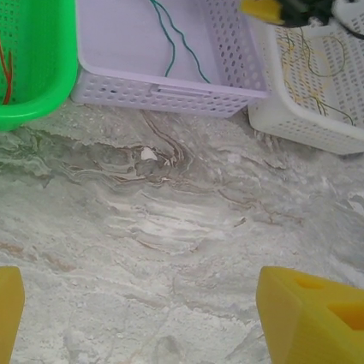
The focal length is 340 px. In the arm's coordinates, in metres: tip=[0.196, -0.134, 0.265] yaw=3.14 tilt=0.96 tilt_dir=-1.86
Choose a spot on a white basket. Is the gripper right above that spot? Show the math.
White basket: pixel (337, 128)
Going straight down, the gripper lands at: (35, 312)
Gap right in the picture ≈ 0.327 m
Gap up in the picture ≈ 0.209 m
Picture right, in the arm's axes = (cos(yaw), sin(yaw)) = (cos(3.14), sin(3.14)) = (-1.000, 0.002)
Picture up, in the arm's axes = (-sin(yaw), cos(yaw)) = (-0.002, -1.000)
Move = gap right × picture right + gap up × picture up = 0.327 × (-1.000, 0.002) + 0.209 × (-0.002, -1.000) = (-0.327, -0.208) m
Target = tip + move = (0.196, -0.134) + (-0.327, -0.208) = (-0.131, -0.342) m
Length of the move = √((-0.327)² + (-0.208)²) = 0.388 m
Lined up (within 0.02 m)? 0.388 ≥ 0.02, so no
